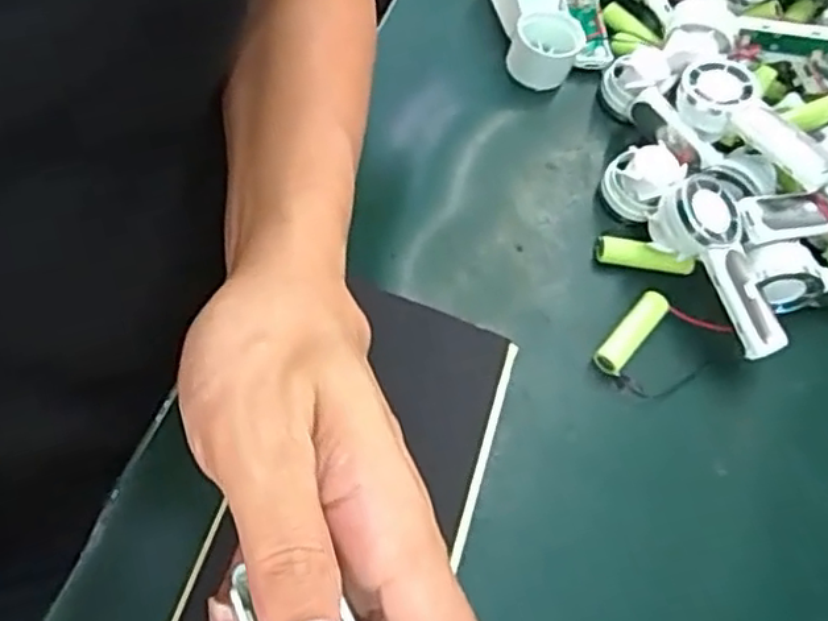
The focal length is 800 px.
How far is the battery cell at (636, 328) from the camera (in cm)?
41.1
